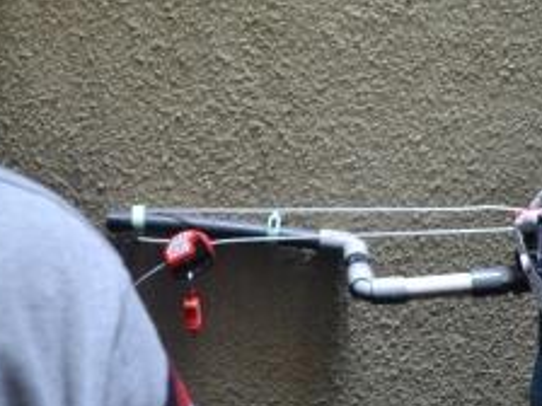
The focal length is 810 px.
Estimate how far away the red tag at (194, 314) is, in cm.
124.0
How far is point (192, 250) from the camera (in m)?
1.218
